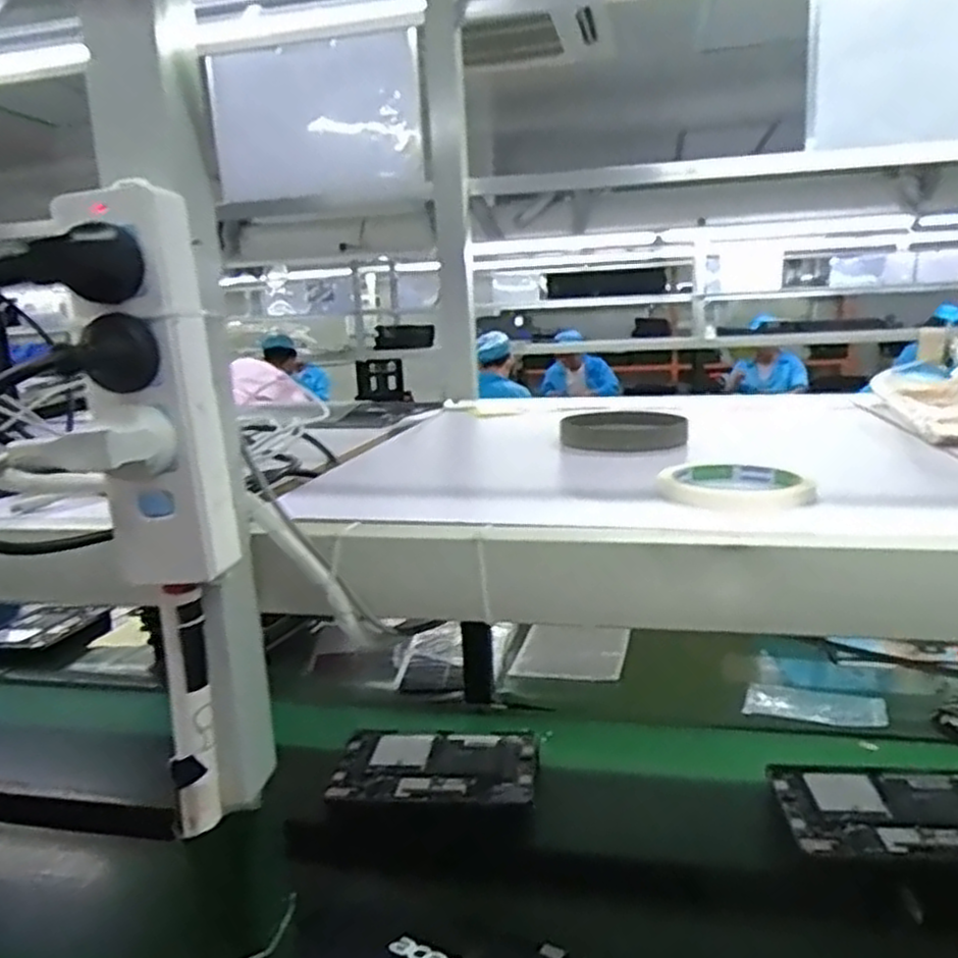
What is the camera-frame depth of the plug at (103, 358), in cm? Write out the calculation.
Edges: (57, 361), (161, 360)
Physical span parallel to the image plane ≈ 4.8 cm
Span in pixels = √((161 − 57)² + (361 − 360)²) = 104 px
Focal length ≈ 780 px
Depth = focal length × physical span / span in pixels = 780 × 4.8 / 104 = 36.0 cm
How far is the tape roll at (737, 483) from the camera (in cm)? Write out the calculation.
Edges: (659, 485), (815, 485)
Physical span parallel to the image plane ≈ 10.4 cm
Span in pixels = 815 − 659 = 156 px
Depth = focal length × physical span / span in pixels = 780 × 10.4 / 156 = 52.0 cm
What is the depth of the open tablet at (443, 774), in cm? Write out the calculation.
Edges: (334, 770), (537, 772)
Physical span parallel to the image plane ≈ 26.3 cm
Span in pixels = √((537 − 334)² + (772 − 770)²) = 203 px
Depth = focal length × physical span / span in pixels = 780 × 26.3 / 203 = 101.1 cm
